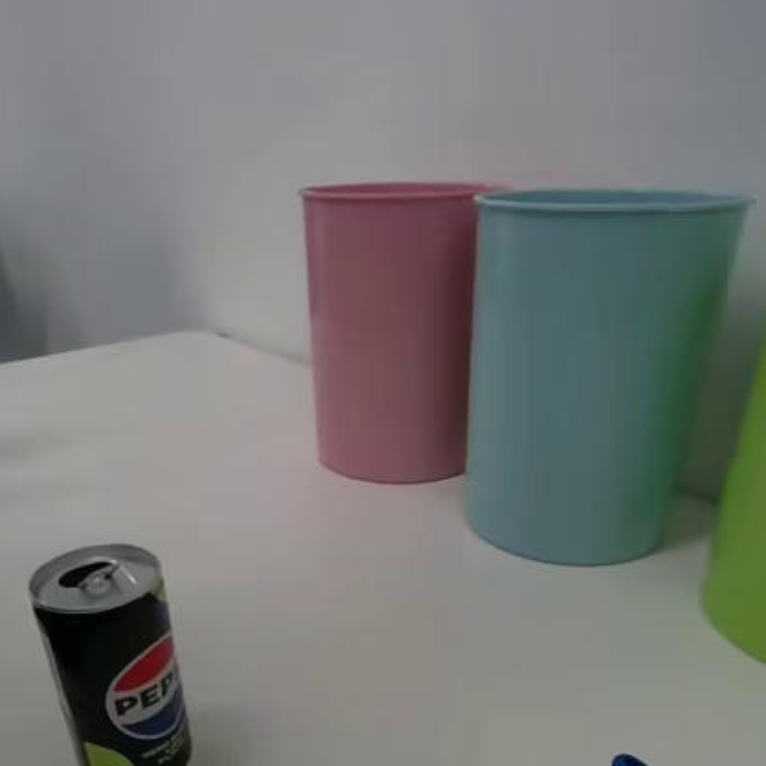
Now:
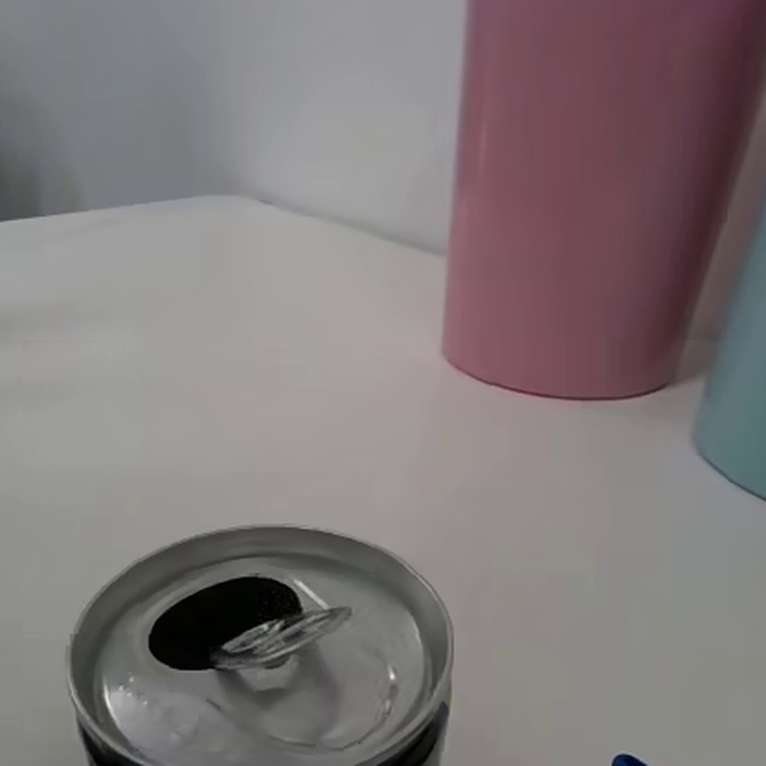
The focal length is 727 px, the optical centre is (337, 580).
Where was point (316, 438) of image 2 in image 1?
[215, 514]
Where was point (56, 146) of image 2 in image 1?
[61, 285]
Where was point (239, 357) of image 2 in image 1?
[176, 461]
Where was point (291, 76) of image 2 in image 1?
[233, 247]
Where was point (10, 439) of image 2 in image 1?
[17, 521]
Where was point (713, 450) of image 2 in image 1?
[465, 514]
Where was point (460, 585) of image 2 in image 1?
[277, 596]
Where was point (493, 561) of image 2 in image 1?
[302, 583]
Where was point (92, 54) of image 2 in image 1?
[90, 221]
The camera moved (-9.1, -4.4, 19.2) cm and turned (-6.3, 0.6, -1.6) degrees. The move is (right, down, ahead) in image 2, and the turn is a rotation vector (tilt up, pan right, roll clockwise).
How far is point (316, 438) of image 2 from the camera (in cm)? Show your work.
Same point in image 1: (215, 514)
Lens distortion: small
Without the rotation = (215, 514) rotated by (6.3, -0.6, 1.6) degrees = (208, 428)
Shift in x = 208 - 316 = -108 px
Pixels from centre = 208 - 337 = -129 px
Depth = (focal length * move right - pixels from centre * move ahead) / shift = (727 * (-9.1) - (-129) * 19.2) / (-108) = (-6615.7 - (-2476.8)) / (-108) = -4138.9 / (-108) = 38.3 cm
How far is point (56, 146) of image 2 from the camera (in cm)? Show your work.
Same point in image 1: (61, 285)
Lens distortion: too large to triangulate
Depth ≈ 126.8 cm
